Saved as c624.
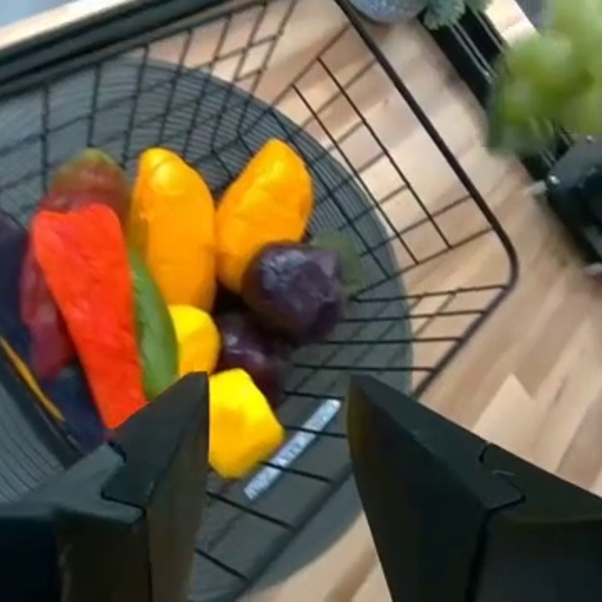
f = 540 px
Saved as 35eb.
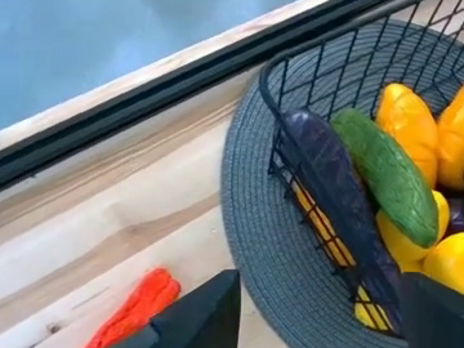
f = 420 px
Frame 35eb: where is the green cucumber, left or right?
right
